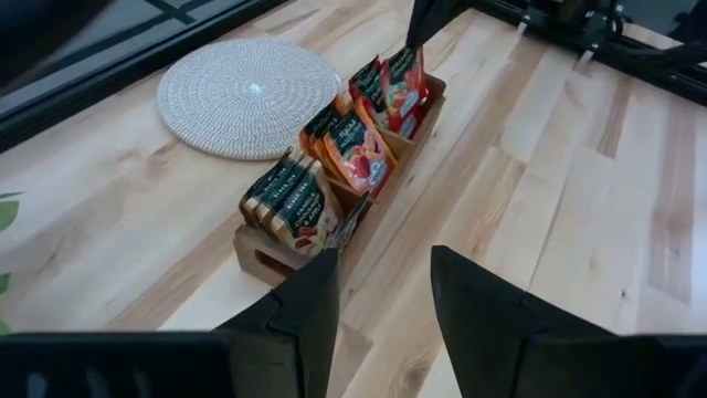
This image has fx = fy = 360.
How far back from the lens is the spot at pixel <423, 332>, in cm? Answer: I'd say 27.2cm.
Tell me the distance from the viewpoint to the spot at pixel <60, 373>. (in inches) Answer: It's 1.4in away.
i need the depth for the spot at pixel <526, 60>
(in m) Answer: Estimated at 0.522m.
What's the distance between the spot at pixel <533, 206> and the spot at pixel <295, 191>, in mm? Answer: The distance is about 250mm.
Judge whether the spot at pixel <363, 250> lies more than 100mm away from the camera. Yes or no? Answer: yes
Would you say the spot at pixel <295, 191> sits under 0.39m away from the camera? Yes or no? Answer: yes
